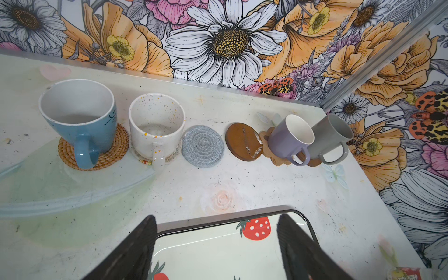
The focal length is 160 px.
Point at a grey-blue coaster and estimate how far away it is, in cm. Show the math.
Position in the image: (203, 143)
Edge pixels: (202, 167), (203, 125)
Apparent span = √((203 − 202)² + (167 − 125)²) = 42 px
Actual span ≈ 10.7 cm
Depth = focal length × actual span ÷ apparent span = 160 × 10.7 ÷ 42 = 40.8 cm
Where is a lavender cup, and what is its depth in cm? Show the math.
Position in the image: (291, 136)
Edge pixels: (285, 158), (303, 119)
Apparent span = √((303 − 285)² + (158 − 119)²) = 43 px
Actual span ≈ 11.2 cm
Depth = focal length × actual span ÷ apparent span = 160 × 11.2 ÷ 43 = 41.7 cm
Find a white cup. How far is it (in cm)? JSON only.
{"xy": [156, 112], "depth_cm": 31.8}
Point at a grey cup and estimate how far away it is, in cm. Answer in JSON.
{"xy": [333, 132], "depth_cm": 40.1}
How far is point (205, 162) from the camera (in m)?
0.356
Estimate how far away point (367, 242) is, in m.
0.405
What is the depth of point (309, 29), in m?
0.459
